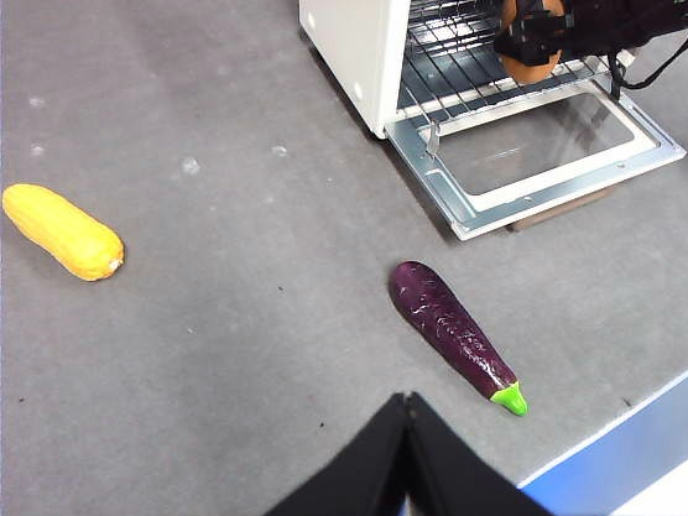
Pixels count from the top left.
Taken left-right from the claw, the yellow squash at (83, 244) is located 26.8 centimeters left.
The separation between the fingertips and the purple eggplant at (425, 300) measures 36.4 centimeters.
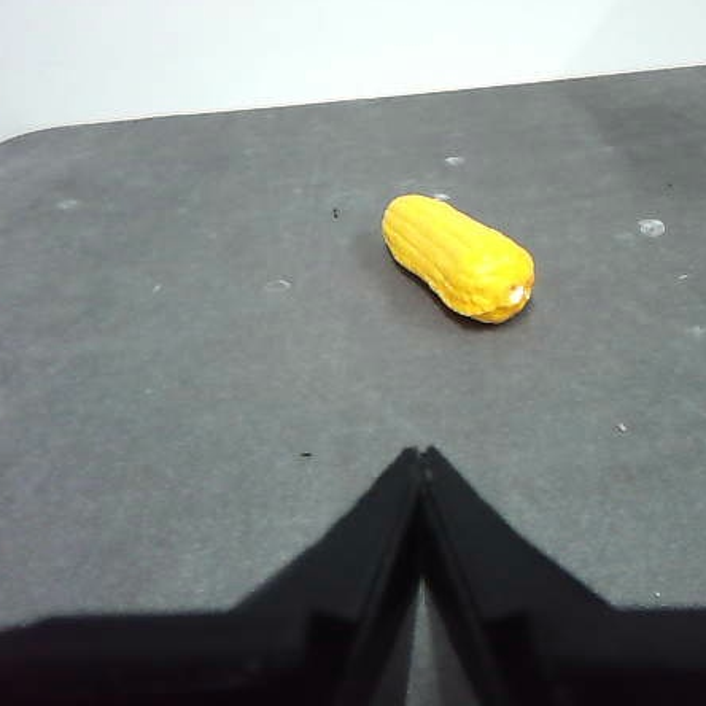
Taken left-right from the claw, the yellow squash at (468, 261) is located 2.3 centimeters right.
